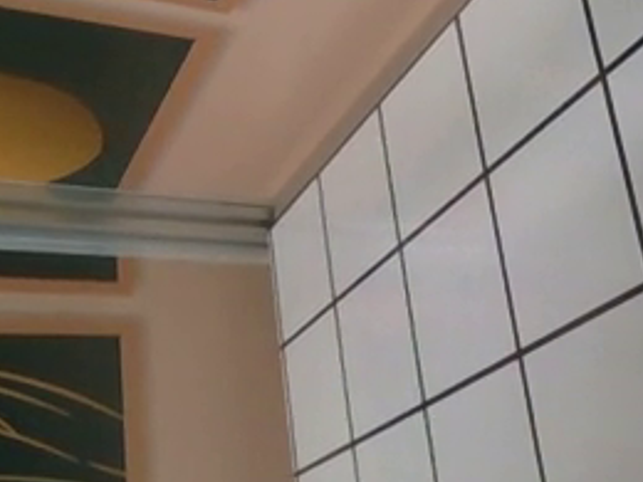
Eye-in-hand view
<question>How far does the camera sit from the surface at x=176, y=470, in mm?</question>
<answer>Roughly 769 millimeters.</answer>
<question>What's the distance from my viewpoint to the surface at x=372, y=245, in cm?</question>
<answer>Estimated at 64 centimeters.</answer>
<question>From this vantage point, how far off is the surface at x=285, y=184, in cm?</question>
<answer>It's about 79 centimeters away.</answer>
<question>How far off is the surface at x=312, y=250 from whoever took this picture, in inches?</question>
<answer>Close to 28 inches.</answer>
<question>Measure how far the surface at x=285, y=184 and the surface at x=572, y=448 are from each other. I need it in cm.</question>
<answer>Straight line: 41 centimeters.</answer>
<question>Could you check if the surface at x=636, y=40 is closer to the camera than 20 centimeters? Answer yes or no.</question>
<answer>no</answer>
